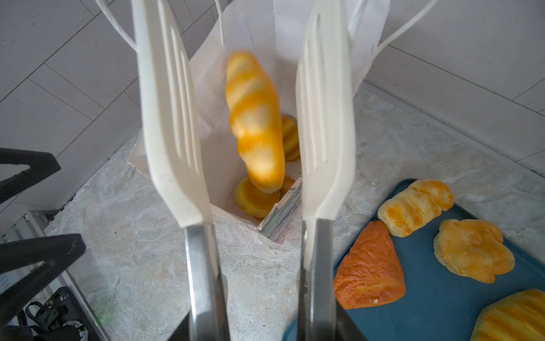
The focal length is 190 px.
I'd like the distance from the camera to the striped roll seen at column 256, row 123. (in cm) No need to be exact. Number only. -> 16
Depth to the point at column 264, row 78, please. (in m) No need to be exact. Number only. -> 0.17
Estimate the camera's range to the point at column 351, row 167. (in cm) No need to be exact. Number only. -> 6
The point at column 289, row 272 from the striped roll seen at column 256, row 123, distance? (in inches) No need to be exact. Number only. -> 11
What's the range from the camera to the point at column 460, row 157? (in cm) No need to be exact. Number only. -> 37
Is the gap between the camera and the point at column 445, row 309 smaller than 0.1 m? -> No
